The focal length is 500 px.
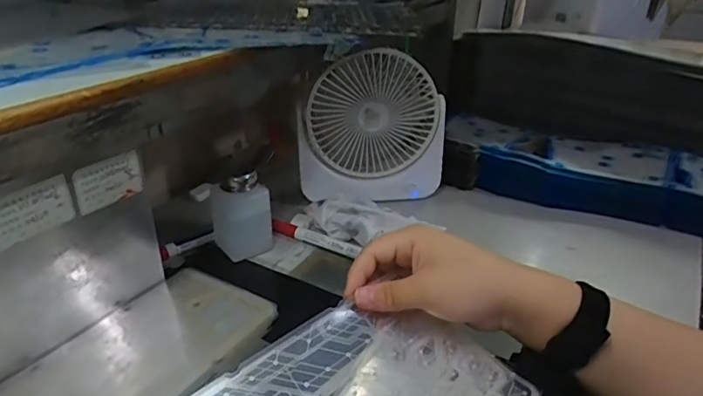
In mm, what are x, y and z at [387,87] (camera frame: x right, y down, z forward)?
(45, -137, 622)

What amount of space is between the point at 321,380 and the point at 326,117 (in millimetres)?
366

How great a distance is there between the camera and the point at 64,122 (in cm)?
28.1

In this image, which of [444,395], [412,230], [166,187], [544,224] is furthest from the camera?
[166,187]

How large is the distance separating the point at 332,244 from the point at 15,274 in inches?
12.09

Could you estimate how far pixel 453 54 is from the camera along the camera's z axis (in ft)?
2.659

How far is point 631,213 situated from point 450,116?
0.300 meters

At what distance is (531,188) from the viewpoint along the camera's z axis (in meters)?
0.698

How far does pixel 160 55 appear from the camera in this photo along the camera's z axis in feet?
1.145

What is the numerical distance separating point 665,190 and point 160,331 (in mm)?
616

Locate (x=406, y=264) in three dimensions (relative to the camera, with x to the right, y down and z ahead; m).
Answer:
(0.044, 0.053, 0.396)

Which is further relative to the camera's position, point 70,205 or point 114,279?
point 114,279

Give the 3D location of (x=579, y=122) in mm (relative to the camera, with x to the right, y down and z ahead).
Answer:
(394, -130, 863)

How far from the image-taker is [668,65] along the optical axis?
0.712 meters

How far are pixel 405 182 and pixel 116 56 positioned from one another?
42.5cm

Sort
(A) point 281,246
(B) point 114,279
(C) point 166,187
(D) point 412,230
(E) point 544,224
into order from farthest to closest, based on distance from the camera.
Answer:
1. (C) point 166,187
2. (E) point 544,224
3. (A) point 281,246
4. (B) point 114,279
5. (D) point 412,230

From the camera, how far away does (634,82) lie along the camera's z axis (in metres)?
0.732

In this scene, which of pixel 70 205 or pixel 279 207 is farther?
pixel 279 207

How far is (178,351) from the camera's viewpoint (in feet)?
1.417

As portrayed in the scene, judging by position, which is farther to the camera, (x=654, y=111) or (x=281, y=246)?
(x=654, y=111)

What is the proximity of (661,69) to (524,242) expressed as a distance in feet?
1.128

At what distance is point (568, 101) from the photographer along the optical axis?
0.819 metres

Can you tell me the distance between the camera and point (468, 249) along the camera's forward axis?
14.69 inches
